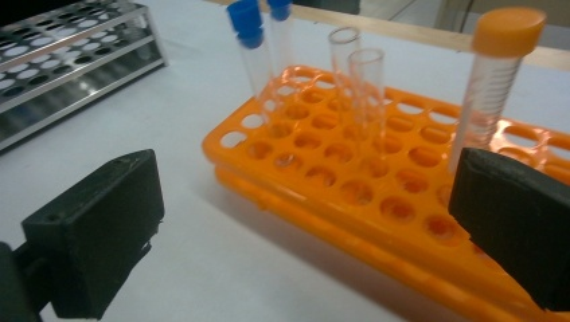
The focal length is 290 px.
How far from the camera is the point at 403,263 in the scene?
0.153 m

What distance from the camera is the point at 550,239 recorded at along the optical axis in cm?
6.1

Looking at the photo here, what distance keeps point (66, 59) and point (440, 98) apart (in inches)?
15.14

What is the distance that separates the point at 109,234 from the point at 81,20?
34.9 centimetres

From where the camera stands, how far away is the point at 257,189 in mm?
191

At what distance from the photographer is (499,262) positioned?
0.240ft

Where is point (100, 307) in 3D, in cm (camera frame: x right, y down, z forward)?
(-3.9, 3.1, 6.1)

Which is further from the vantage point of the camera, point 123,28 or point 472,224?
point 123,28

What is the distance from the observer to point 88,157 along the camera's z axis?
0.881 feet

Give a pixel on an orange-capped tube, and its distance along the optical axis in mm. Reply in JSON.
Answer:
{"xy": [499, 87], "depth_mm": 119}

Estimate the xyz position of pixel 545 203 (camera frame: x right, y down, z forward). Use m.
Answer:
(0.054, 0.009, 0.061)

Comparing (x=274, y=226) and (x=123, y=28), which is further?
(x=123, y=28)

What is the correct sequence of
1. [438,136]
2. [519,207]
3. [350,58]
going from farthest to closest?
[438,136]
[350,58]
[519,207]

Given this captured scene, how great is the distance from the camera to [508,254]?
0.230ft

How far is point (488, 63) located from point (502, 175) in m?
0.069

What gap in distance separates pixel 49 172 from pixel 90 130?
5.7cm

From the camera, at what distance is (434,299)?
0.154m

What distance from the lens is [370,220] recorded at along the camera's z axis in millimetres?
147
